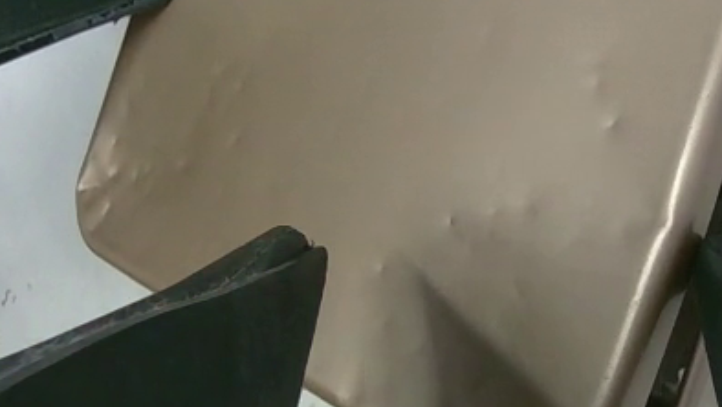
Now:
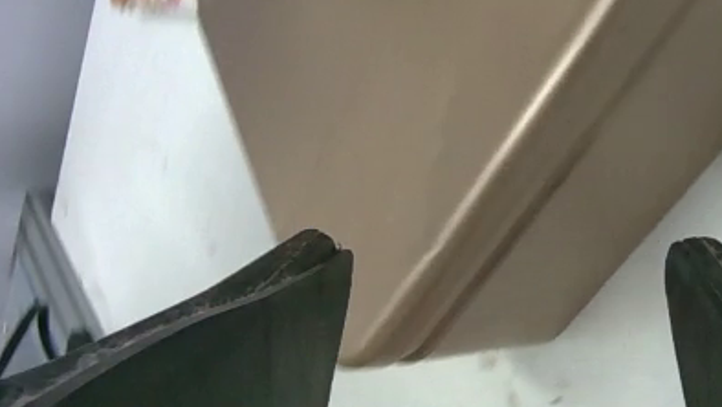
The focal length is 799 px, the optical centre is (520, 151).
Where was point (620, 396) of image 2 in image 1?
hidden
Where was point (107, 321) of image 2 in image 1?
out of view
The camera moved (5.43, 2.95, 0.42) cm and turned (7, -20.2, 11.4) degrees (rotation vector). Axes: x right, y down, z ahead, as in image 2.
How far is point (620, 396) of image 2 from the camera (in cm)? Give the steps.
Match in image 1: hidden, so can't triangulate
Depth by eye: about 23.1 cm
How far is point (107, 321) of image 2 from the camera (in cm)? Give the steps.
Match in image 1: out of view, so can't triangulate
Depth by eye: about 54.4 cm
